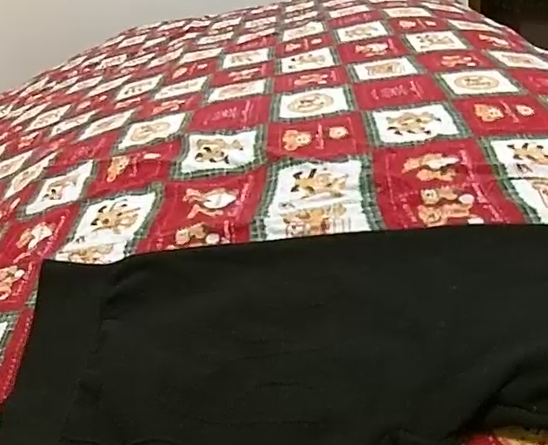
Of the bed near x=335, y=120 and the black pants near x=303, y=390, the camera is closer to the black pants.
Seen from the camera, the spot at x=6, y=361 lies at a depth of 30.9 cm.
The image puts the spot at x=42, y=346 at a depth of 28.7 cm.
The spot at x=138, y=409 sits 23.0 cm from the camera.
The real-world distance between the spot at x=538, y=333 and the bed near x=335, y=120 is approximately 33.6 cm.
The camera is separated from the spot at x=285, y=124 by 51.1 cm.
